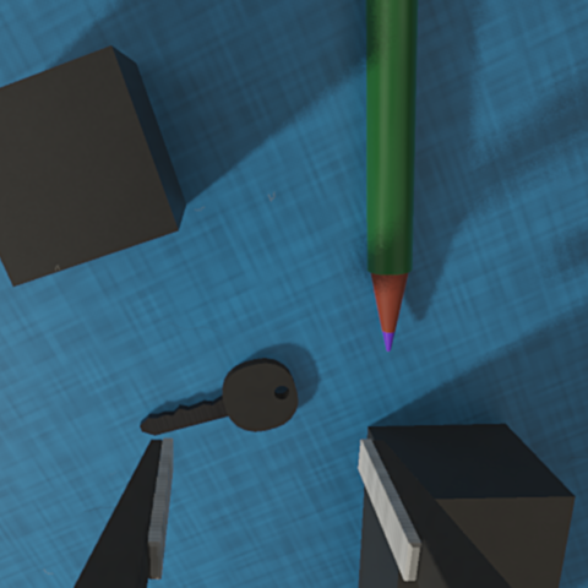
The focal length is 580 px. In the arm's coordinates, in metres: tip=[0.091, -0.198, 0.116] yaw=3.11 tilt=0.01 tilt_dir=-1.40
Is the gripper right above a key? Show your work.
Key: pixel (238, 401)
Spot straight below the gripper: (257, 397)
Gap right in the picture ≈ -0.005 m
Gap up in the picture ≈ -0.001 m
Picture right, in the arm's axes = (cos(yaw), sin(yaw)) = (cos(3.11), sin(3.11)) = (-1.000, 0.032)
Picture up, in the arm's axes = (-sin(yaw), cos(yaw)) = (-0.032, -1.000)
Move = gap right × picture right + gap up × picture up = -0.005 × (-1.000, 0.032) + (-0.001) × (-0.032, -1.000) = (0.005, 0.001) m
New position = tip + move = (0.091, -0.198) + (0.005, 0.001) = (0.096, -0.197) m
Distance to move = √(0.005² + 0.001²) = 0.005 m
Lined up (within 0.02 m)? 0.005 < 0.02, so yes
